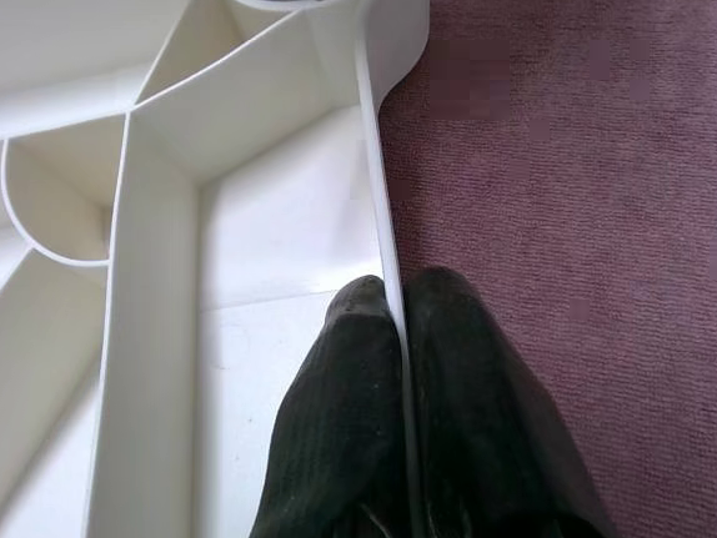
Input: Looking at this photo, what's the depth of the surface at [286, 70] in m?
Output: 0.140 m
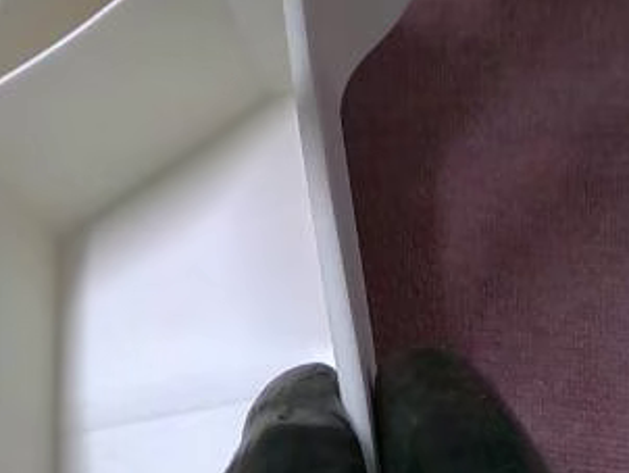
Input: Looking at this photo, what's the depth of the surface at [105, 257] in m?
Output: 0.161 m
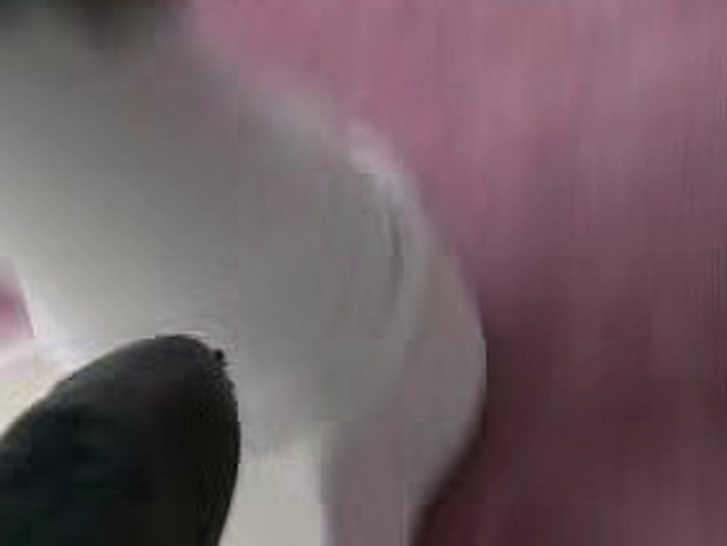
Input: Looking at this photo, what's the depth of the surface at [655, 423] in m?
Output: 0.179 m
